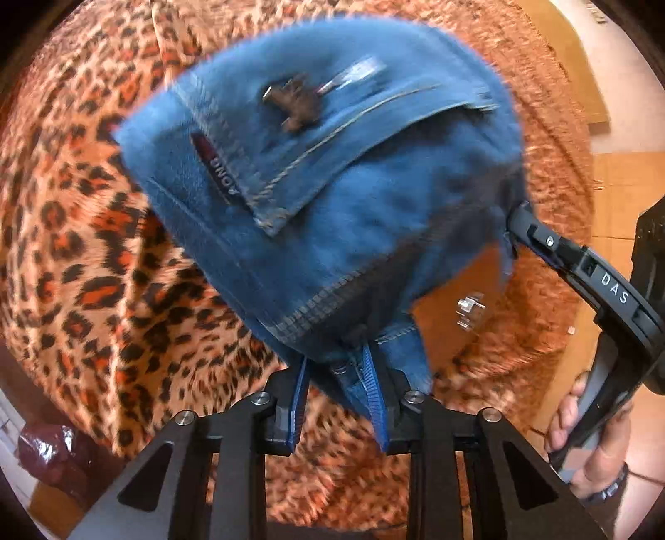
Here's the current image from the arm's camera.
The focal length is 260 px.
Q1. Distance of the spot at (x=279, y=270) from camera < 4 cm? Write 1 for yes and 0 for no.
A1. 0

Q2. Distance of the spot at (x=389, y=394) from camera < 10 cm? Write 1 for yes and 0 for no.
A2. 1

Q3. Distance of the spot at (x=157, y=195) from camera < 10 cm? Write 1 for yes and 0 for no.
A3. 1

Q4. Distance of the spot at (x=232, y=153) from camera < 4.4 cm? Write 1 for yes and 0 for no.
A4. 0

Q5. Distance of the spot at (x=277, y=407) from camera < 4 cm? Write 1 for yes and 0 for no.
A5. 0

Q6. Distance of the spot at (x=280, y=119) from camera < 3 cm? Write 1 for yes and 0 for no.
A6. 0

